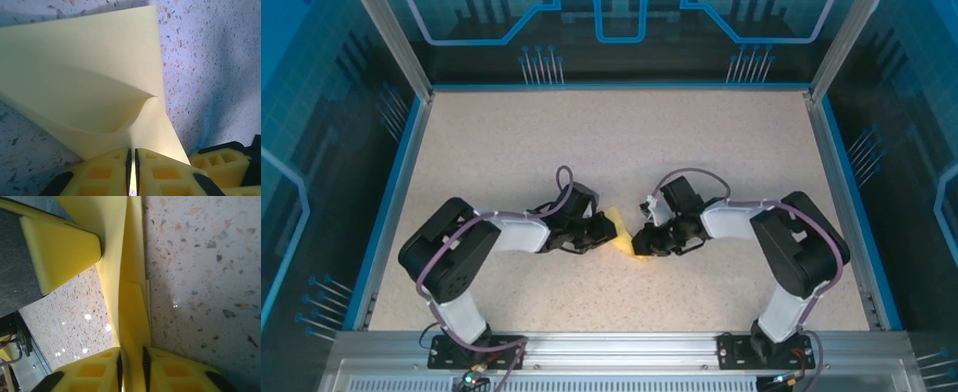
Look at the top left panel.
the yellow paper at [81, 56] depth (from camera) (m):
0.063
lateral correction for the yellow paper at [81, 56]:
left
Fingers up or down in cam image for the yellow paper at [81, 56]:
up
